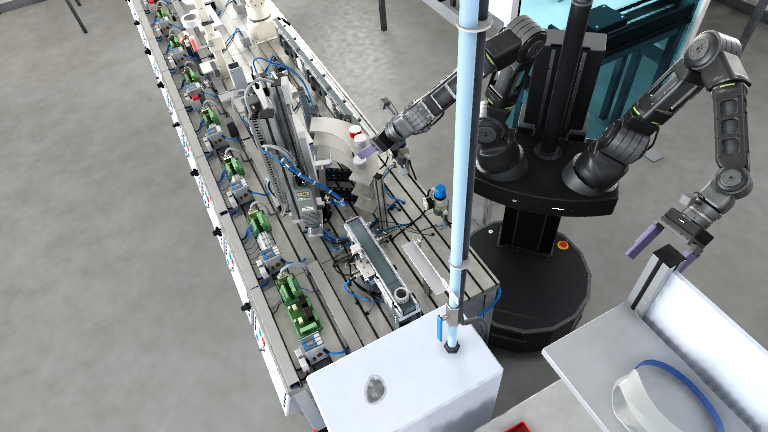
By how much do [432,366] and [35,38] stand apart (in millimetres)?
4893

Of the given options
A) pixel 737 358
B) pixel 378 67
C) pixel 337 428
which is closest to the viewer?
pixel 737 358

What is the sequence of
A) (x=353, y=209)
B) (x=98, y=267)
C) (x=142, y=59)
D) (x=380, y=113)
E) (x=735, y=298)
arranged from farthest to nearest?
(x=142, y=59) > (x=380, y=113) > (x=98, y=267) > (x=735, y=298) > (x=353, y=209)

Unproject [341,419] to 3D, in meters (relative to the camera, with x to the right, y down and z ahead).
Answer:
(-0.100, 0.479, 1.177)

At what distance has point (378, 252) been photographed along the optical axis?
150.6cm

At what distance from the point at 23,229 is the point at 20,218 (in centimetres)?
10.7

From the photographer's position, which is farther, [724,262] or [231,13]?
[231,13]

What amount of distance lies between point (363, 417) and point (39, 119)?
365.1cm

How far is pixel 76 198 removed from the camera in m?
3.059

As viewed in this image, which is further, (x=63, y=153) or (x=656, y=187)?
(x=63, y=153)

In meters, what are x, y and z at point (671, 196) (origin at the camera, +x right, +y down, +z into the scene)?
(1.549, -0.105, 2.691)

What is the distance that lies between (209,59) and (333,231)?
127.7cm

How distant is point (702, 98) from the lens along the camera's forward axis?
10.423 feet

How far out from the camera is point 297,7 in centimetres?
437.4

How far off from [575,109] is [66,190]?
3.003 meters

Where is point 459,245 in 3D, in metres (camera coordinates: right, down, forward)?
(0.139, 0.054, 0.920)

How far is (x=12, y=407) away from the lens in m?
2.231

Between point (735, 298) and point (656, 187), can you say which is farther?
point (656, 187)

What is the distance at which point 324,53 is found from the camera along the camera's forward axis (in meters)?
3.869

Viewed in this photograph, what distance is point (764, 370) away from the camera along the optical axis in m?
0.797

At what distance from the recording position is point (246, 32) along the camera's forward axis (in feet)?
8.644

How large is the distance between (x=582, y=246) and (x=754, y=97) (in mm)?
1714

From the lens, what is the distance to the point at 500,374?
122.7 centimetres
